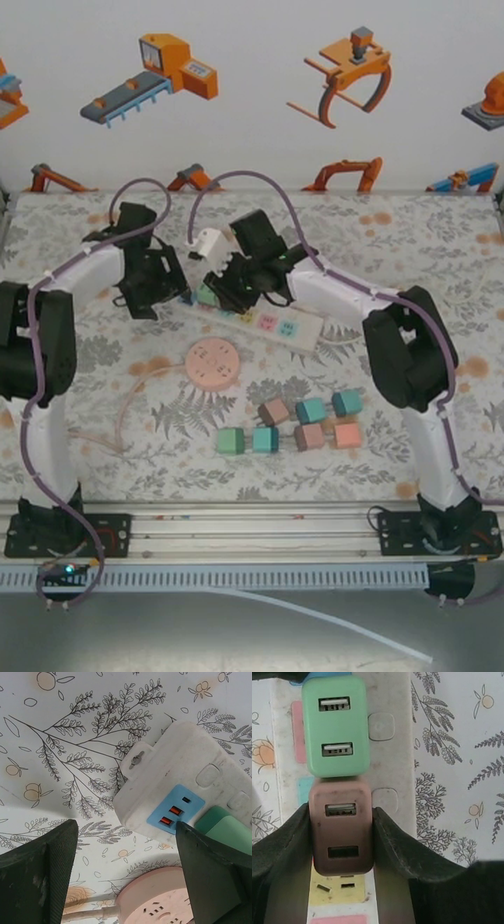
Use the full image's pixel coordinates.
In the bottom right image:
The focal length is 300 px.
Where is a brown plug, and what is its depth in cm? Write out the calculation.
Position in the image: (341, 813)
Edges: (339, 778), (343, 875)
Size in pixels = sqrt((343 - 339)**2 + (875 - 778)**2) = 97 px
True size ~ 4.0 cm
Depth = focal length * true size / size in pixels = 300 * 4.0 / 97 = 12.4 cm
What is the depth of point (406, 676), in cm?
16.3
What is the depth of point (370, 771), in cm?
16.8
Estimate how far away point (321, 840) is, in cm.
12.2
